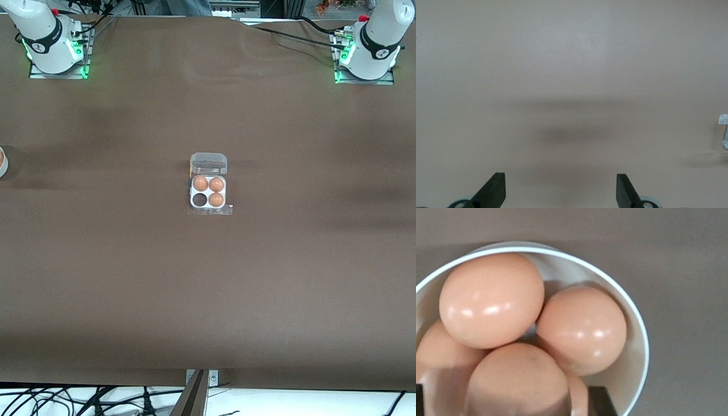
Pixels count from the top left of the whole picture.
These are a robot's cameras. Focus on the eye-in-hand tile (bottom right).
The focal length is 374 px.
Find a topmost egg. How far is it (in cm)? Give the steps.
Position in the image: (516, 404)
Edges: (465, 409), (570, 409)
Size in the image = 570 − 465 = 105 px
Real size ≈ 4.1 cm
Distance from the camera = focal length × real size / size in the image = 374 × 4.1 / 105 = 14.6 cm
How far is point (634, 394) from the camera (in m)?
0.176
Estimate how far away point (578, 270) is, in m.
0.176
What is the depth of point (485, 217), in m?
0.188
